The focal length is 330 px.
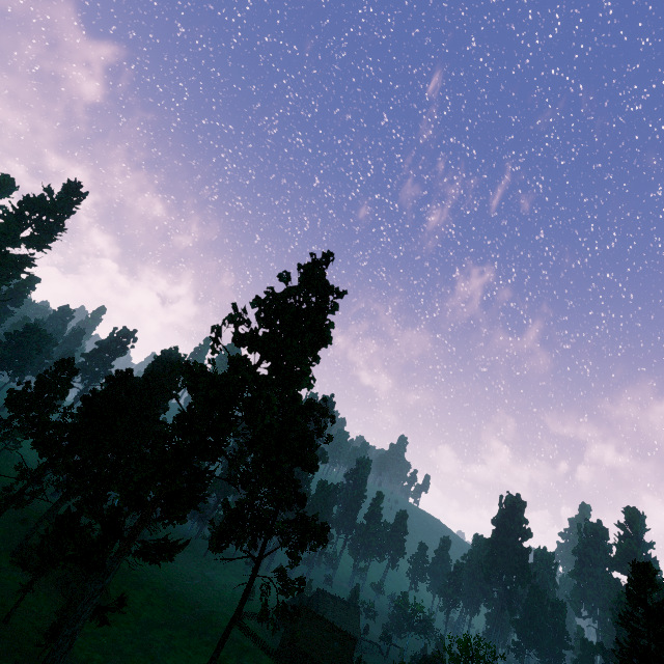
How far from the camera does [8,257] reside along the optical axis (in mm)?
78062

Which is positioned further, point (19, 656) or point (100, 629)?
point (100, 629)

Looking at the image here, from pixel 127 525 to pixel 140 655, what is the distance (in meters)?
46.6

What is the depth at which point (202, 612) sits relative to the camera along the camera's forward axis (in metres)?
57.6

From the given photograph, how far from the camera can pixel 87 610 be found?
22188 millimetres

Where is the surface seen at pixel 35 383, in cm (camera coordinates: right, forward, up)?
(-4821, 5403, -836)

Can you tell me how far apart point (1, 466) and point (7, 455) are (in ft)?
26.4

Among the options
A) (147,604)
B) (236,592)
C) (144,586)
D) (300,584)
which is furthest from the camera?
(236,592)

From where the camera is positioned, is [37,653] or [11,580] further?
[11,580]

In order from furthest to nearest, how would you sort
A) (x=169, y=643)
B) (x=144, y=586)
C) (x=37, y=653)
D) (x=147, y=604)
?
(x=144, y=586) → (x=147, y=604) → (x=169, y=643) → (x=37, y=653)

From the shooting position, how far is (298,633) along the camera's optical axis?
27.8m

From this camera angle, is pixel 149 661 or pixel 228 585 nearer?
pixel 149 661

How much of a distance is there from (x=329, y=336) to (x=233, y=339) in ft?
29.5

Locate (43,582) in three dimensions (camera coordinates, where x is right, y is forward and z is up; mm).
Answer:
(-39028, 44844, -33843)

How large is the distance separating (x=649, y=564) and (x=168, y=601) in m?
68.4

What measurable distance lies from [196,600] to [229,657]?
1952 cm

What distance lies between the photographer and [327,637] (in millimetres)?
62781

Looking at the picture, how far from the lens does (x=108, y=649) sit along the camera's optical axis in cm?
3825

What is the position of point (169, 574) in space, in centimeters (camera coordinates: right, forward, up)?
(-3371, 6894, -5030)

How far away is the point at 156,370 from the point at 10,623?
41867 millimetres

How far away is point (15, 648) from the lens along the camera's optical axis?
30.3m

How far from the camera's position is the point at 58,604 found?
1673 inches

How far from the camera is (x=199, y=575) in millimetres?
77562
